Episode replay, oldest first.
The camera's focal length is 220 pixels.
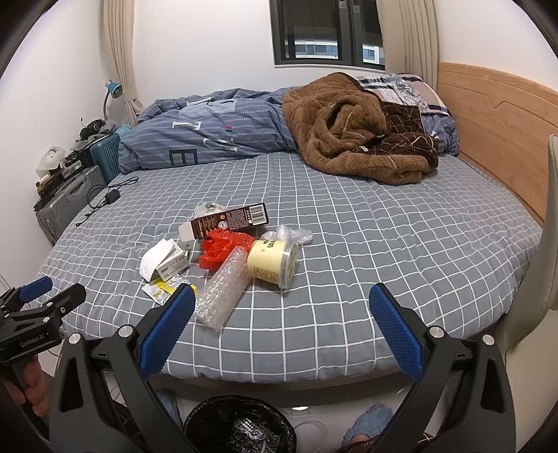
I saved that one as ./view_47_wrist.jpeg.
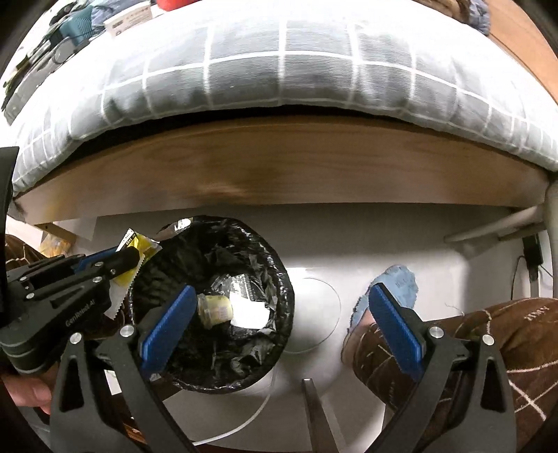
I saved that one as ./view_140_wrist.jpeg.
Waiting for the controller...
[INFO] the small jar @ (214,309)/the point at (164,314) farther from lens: the small jar @ (214,309)
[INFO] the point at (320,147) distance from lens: 20 cm
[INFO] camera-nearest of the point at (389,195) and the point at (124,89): the point at (124,89)
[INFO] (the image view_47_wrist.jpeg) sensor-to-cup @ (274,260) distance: 33 cm
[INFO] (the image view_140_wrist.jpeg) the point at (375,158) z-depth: 21 cm
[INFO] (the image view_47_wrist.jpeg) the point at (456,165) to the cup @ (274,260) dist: 109 cm
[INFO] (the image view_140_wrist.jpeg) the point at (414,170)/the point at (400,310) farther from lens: the point at (414,170)
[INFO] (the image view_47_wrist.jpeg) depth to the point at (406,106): 84 cm
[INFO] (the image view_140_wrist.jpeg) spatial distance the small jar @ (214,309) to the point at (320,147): 41 cm
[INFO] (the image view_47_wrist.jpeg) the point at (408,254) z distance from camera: 41 cm
